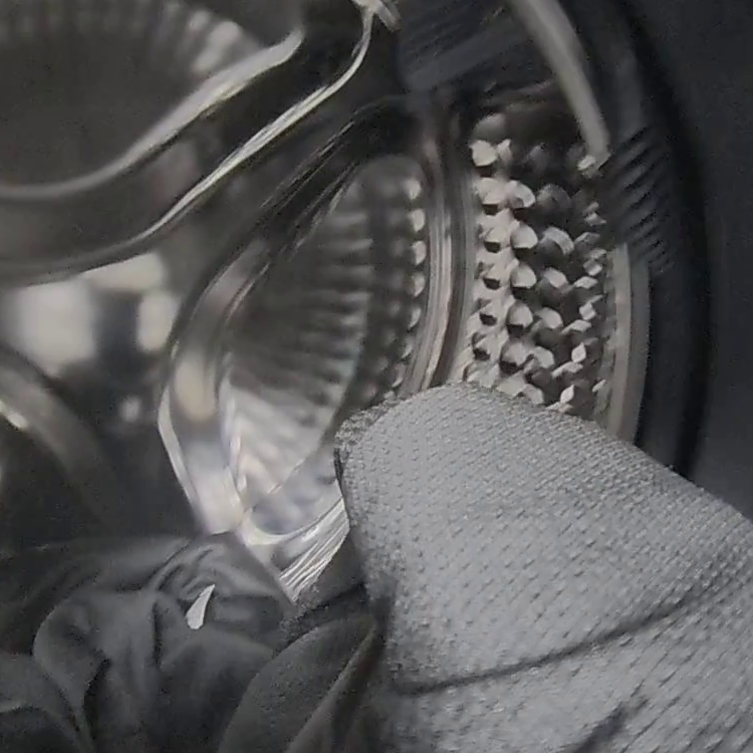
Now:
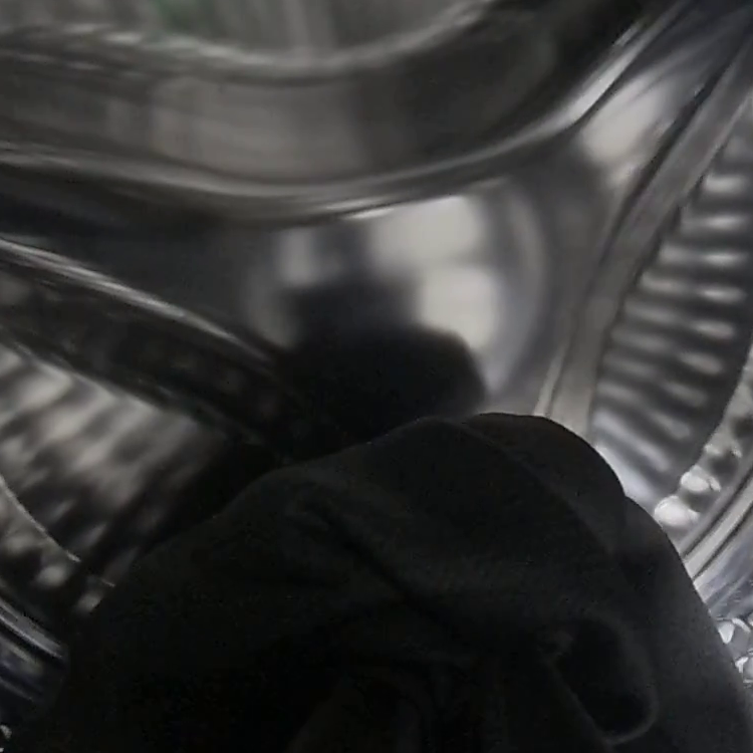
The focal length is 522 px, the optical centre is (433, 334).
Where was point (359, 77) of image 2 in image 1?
[63, 190]
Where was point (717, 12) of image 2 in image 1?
[314, 129]
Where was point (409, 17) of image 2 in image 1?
[97, 148]
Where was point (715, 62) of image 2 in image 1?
[307, 164]
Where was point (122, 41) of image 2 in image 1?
out of view
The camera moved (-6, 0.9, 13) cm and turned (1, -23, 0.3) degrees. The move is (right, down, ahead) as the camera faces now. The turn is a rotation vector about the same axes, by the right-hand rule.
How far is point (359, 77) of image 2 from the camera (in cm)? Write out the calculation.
Same point in image 1: (63, 190)
Lens distortion: too large to triangulate
Estimated depth ≈ 13.9 cm
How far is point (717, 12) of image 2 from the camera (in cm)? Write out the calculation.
Same point in image 1: (314, 129)
Lens distortion: too large to triangulate
Estimated depth ≈ 16.4 cm
